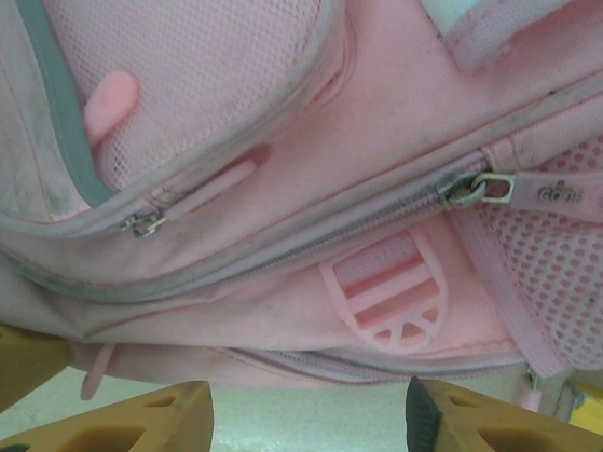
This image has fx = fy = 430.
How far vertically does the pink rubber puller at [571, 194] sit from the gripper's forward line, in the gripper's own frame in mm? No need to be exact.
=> up: 36 mm
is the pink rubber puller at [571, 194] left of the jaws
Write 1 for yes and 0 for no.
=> 0
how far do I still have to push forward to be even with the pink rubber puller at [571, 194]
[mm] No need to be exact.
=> 35 mm
